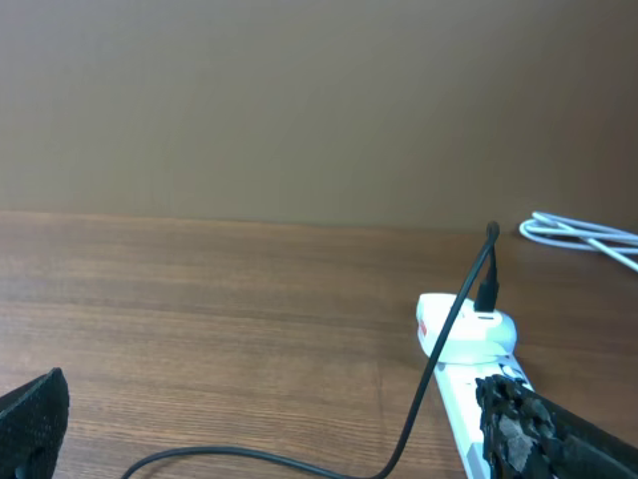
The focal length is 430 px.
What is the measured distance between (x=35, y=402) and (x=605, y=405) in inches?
16.32

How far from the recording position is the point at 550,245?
0.636 metres

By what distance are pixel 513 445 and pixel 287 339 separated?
1.070 feet

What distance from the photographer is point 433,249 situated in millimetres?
596

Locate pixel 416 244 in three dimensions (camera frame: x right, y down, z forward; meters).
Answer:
(0.132, 0.007, 0.610)

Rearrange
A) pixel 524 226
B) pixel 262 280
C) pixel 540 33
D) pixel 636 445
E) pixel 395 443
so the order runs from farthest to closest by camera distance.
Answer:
pixel 524 226 > pixel 540 33 > pixel 262 280 > pixel 636 445 > pixel 395 443

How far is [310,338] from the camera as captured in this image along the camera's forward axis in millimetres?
407

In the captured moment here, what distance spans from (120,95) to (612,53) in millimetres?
624

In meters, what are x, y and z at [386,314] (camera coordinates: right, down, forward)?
(0.067, 0.077, 0.452)

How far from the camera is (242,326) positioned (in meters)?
0.415

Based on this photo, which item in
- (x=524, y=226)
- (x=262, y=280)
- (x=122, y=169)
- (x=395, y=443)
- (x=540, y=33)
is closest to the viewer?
(x=395, y=443)

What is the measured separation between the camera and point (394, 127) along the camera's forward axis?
58.8 centimetres

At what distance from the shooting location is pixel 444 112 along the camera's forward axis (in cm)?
58.2

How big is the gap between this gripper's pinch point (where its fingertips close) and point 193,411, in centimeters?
25.5

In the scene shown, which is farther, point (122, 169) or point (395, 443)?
point (122, 169)

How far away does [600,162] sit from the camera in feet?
2.029

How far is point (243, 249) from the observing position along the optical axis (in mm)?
557

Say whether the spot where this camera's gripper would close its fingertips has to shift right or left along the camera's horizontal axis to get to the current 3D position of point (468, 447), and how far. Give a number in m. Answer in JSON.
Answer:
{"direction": "right", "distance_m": 0.108}

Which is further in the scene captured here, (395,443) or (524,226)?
(524,226)

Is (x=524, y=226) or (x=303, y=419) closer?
(x=303, y=419)

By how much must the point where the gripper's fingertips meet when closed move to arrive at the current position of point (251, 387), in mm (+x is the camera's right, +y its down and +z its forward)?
(-45, 85, 249)

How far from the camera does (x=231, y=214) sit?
0.637 metres

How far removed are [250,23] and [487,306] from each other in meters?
0.422

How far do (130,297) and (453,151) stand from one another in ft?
1.489

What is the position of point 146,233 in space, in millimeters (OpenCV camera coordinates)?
(-241, -8, 581)

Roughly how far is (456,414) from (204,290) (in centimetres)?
27.6

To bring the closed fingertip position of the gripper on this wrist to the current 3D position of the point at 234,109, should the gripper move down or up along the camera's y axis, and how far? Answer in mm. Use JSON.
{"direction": "up", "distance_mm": 209}
